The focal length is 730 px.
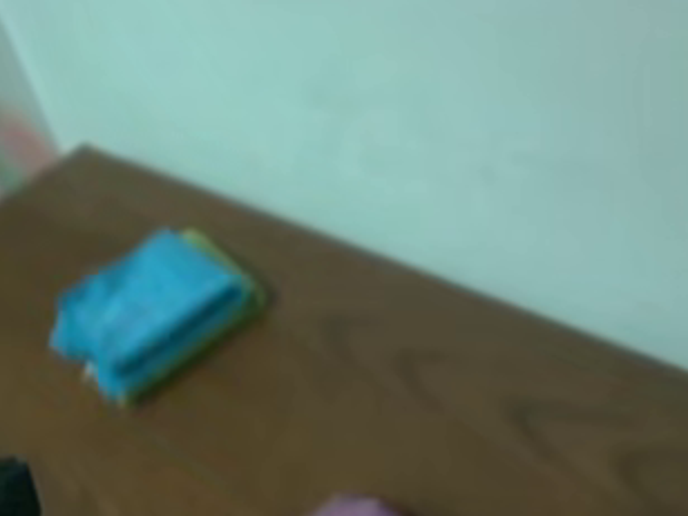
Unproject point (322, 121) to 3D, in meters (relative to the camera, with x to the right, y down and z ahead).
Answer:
(-0.020, -0.137, 0.726)

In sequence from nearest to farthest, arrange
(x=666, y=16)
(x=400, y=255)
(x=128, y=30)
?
(x=666, y=16) → (x=400, y=255) → (x=128, y=30)

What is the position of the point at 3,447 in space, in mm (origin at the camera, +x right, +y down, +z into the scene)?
(-301, 169, 659)

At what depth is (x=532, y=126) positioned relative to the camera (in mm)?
567

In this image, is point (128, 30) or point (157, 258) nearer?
point (157, 258)

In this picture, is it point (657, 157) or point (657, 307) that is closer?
point (657, 157)

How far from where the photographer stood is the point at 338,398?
0.633 metres

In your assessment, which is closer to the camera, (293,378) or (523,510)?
(523,510)

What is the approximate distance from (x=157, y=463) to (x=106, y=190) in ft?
1.438

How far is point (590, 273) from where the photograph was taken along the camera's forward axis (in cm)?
61.8

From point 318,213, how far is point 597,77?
0.376 metres

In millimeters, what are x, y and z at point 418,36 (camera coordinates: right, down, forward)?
(62, -181, 587)

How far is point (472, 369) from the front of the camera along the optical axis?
630 mm

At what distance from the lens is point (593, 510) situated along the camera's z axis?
1.704ft

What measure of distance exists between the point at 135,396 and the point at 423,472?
0.270 meters

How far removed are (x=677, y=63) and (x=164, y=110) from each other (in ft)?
2.069

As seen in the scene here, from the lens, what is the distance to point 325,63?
0.677 meters

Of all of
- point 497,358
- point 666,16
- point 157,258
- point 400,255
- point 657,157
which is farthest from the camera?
point 400,255

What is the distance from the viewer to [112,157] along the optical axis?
3.277ft

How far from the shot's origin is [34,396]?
0.698m

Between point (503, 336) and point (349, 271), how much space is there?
0.179 m

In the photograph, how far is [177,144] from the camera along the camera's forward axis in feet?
3.072

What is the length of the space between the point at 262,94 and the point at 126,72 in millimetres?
251
